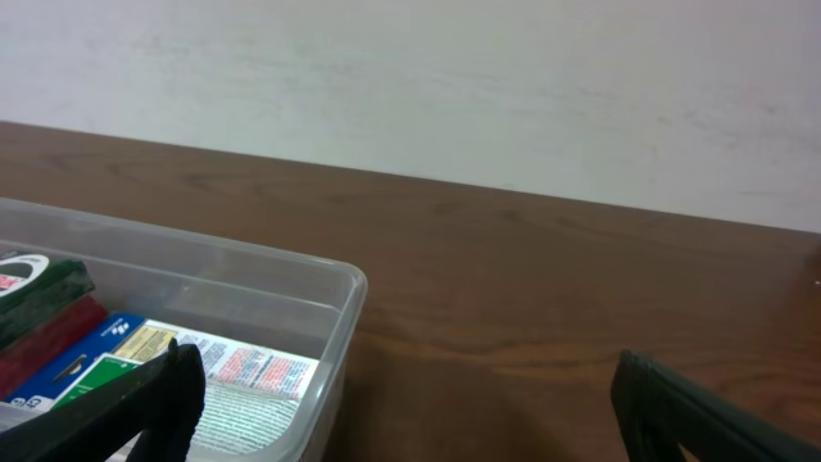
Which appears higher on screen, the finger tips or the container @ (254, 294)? The container @ (254, 294)
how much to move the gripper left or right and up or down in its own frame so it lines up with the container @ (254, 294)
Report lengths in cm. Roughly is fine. Left 10 cm, down 8 cm
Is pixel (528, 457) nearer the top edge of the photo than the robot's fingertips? No
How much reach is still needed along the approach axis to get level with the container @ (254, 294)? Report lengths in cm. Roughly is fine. About 16 cm
